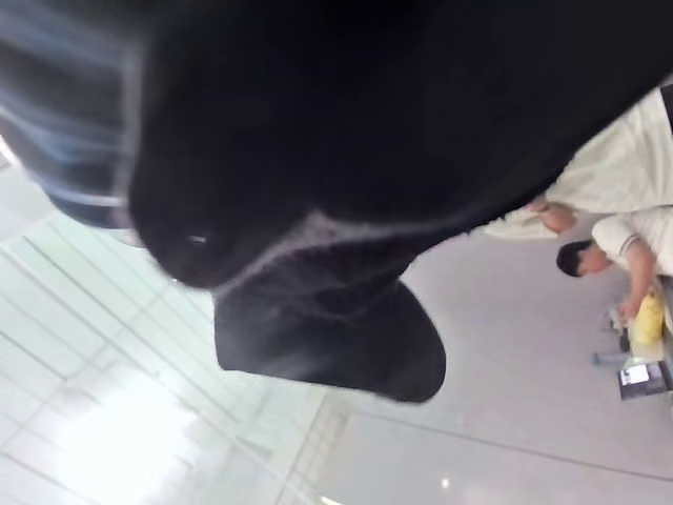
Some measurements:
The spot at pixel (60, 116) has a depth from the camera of 2.3 inches.
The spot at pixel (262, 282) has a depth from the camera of 3.9 inches.
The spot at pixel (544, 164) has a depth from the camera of 2.6 inches.
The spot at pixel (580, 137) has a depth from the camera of 2.5 inches.
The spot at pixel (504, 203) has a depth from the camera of 2.8 inches.
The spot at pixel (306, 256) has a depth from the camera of 3.4 inches.
